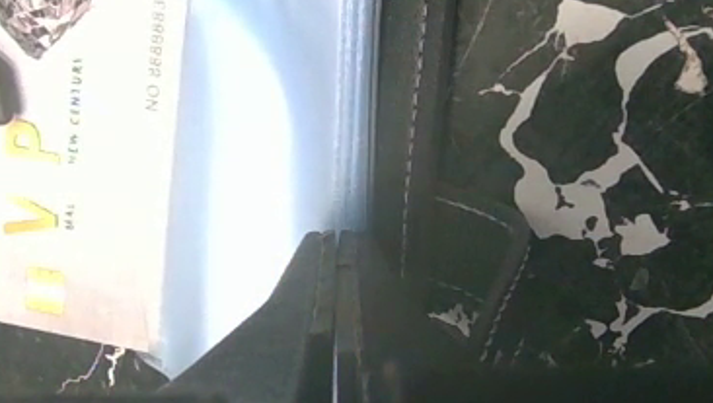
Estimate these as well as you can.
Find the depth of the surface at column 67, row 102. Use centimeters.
17 cm
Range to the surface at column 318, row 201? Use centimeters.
15 cm
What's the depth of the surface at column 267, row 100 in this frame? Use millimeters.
151 mm
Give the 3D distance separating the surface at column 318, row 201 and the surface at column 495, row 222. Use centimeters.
3 cm
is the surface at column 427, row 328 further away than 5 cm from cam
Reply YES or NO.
YES
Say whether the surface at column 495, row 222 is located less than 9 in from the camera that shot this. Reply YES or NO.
YES
